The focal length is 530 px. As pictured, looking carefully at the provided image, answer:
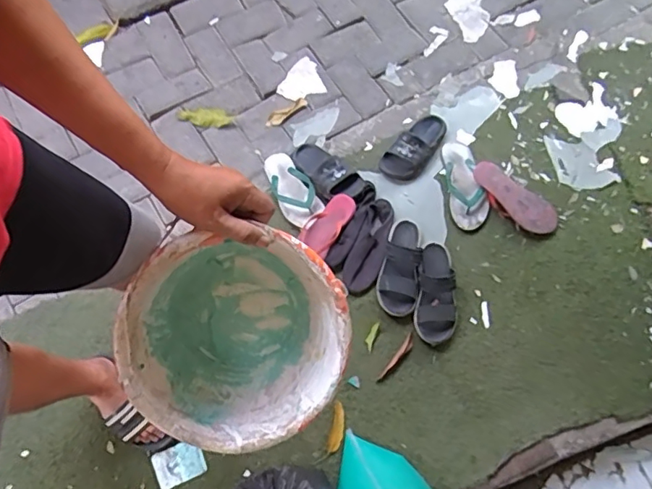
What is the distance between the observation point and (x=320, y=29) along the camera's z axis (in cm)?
168.3

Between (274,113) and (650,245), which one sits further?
(274,113)

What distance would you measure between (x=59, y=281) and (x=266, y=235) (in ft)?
1.223

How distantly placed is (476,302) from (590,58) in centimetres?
91.1

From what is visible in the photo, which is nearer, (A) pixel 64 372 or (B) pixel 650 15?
(A) pixel 64 372

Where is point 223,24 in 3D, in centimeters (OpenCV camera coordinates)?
(-33.4, -71.9, 171.6)

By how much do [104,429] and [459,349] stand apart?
84.4 cm

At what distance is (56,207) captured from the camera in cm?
68.3

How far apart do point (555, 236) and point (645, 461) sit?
1.914 ft

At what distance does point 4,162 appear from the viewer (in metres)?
0.552

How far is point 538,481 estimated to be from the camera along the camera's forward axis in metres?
1.268

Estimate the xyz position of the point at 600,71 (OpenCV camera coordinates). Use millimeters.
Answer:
(842, -531, 1623)

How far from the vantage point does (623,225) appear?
4.571ft

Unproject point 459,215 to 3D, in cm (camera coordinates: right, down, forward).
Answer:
(34.6, -7.4, 137.1)

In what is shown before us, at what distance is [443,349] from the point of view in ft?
4.175

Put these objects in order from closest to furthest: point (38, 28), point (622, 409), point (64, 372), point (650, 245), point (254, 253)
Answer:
point (38, 28) → point (254, 253) → point (64, 372) → point (622, 409) → point (650, 245)

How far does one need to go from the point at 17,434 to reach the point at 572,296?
1358 millimetres

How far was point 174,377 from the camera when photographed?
2.034 feet

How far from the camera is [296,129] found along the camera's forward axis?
152.0 cm

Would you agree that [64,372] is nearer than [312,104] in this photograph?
Yes

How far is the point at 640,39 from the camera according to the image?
1.653 metres

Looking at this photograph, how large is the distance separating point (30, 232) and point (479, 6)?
1574 mm

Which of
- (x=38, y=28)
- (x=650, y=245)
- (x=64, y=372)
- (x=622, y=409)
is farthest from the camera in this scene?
(x=650, y=245)
